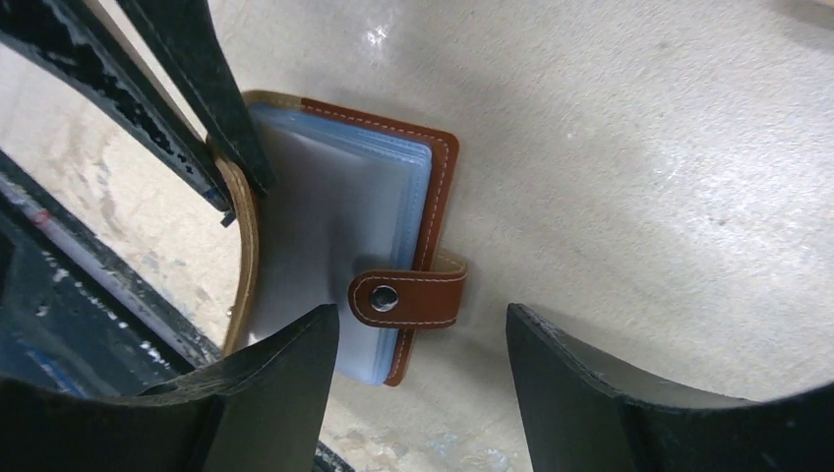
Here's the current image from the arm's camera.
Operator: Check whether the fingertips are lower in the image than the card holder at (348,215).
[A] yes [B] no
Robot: [A] yes
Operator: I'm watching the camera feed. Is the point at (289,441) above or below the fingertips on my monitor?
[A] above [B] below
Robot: [B] below
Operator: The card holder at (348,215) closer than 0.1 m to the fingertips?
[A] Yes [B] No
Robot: [A] Yes
